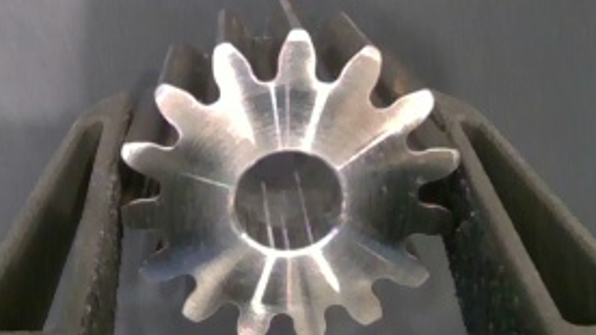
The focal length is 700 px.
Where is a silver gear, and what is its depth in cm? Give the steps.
Position in the image: (283, 243)
Edges: (131, 219), (458, 156)
Size in the image = sqrt((458 - 131)^2 + (219 - 156)^2) = 333 px
True size: about 4.7 cm
Distance from the camera = focal length * true size / size in the image = 700 * 4.7 / 333 = 9.9 cm
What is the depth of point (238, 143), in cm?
9.8
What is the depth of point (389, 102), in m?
0.100
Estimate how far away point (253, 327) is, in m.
0.106
